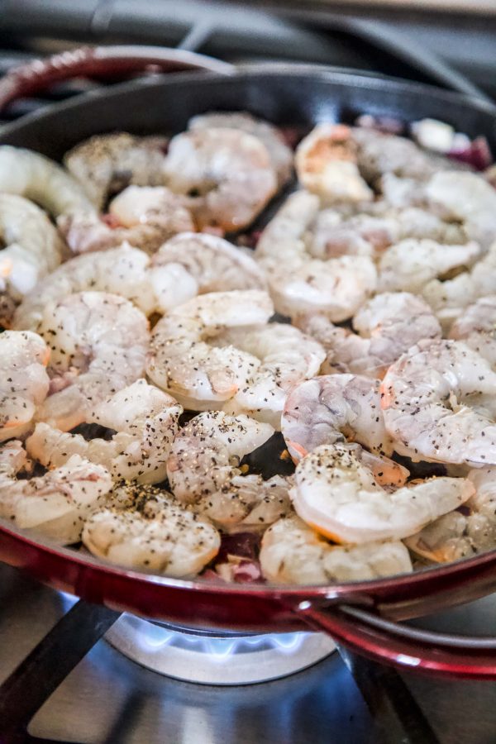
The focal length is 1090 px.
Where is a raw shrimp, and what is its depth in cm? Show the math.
Pixel: (364, 499)
Opposite edges: (292, 489), (469, 498)
Span in pixels = √((469 - 292)² + (498 - 489)²) = 177 px
Actual span ≈ 6.8 cm
Distance from the camera = focal length × actual span / span in pixels = 1090 × 6.8 / 177 = 41.9 cm
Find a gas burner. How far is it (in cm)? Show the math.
Pixel: (216, 652)
Opposite edges: (105, 637), (331, 652)
Span in pixels = √((331 - 105)² + (652 - 637)²) = 226 px
Actual span ≈ 9.7 cm
Distance from the camera = focal length × actual span / span in pixels = 1090 × 9.7 / 226 = 46.8 cm
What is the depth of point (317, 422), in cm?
45.7
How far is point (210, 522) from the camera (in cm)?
43.7
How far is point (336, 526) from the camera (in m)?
0.41
